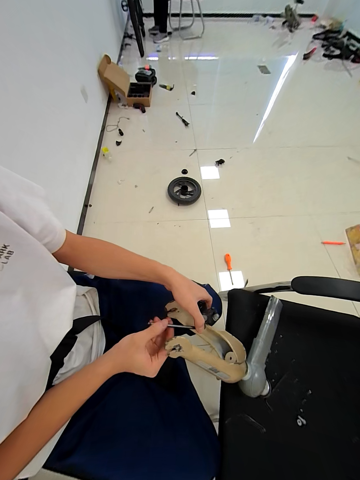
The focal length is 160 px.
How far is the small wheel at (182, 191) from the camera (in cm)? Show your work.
Opposite edges: (167, 190), (201, 190)
Real span ≈ 28.0 cm
Apparent span = 201 - 167 = 34 px
Depth = focal length · real span / apparent span = 160 · 28.0 / 34 = 131.8 cm
